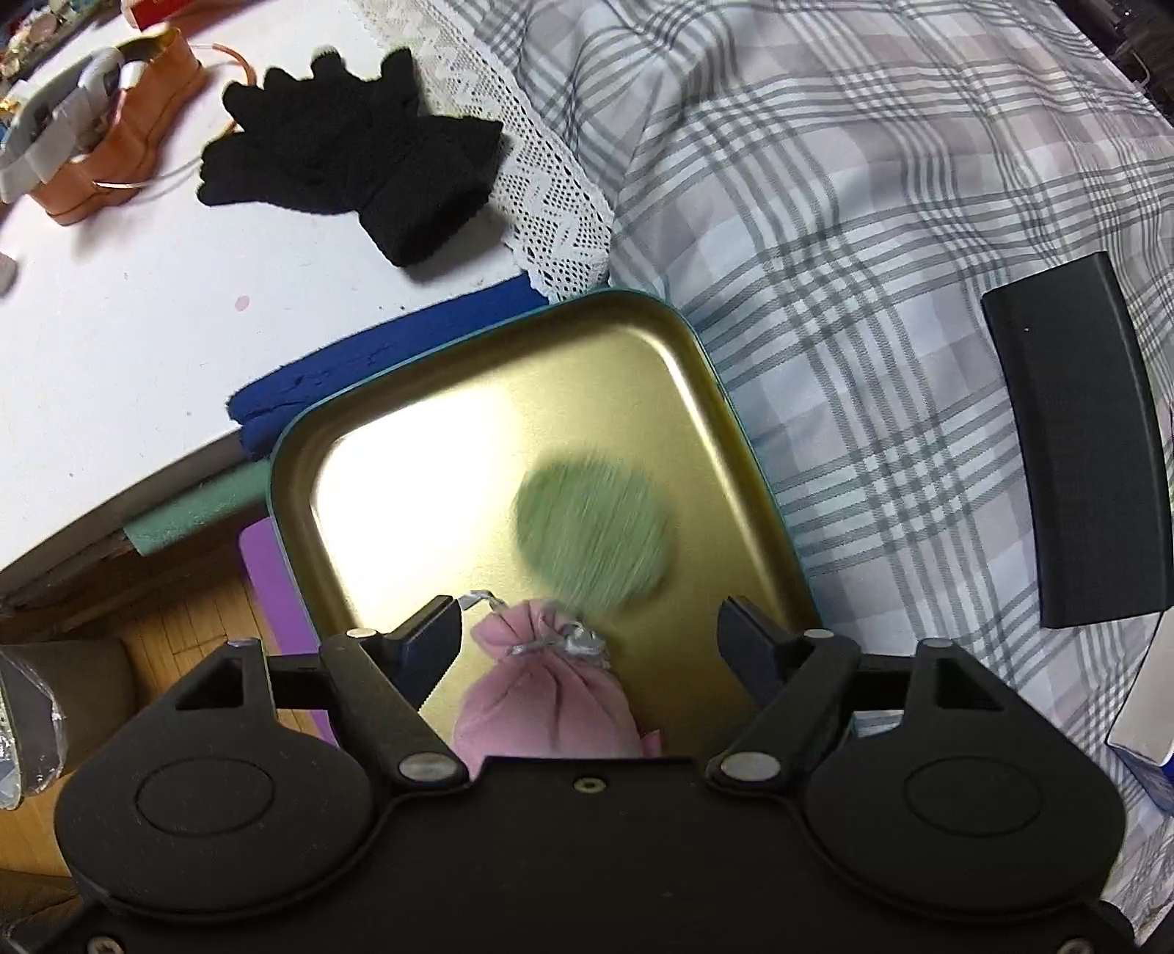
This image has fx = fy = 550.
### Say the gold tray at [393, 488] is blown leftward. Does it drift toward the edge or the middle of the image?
the edge

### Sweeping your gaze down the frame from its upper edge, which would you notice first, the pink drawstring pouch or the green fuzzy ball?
the green fuzzy ball

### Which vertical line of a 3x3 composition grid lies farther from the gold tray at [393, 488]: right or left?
right

